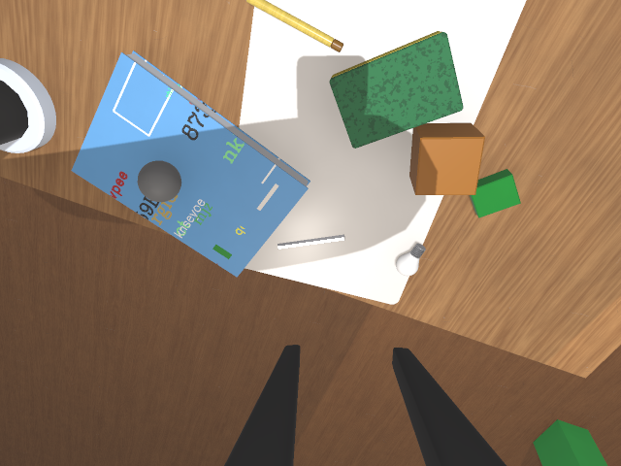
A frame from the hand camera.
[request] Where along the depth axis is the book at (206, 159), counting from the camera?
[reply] I'd estimate 38.4 centimeters.
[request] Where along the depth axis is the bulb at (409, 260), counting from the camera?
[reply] I'd estimate 41.4 centimeters.
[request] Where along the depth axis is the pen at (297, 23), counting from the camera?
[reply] I'd estimate 33.0 centimeters.
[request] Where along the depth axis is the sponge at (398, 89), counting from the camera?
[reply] I'd estimate 32.6 centimeters.
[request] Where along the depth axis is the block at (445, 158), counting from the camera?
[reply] I'd estimate 32.7 centimeters.
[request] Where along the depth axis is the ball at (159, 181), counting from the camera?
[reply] I'd estimate 36.0 centimeters.
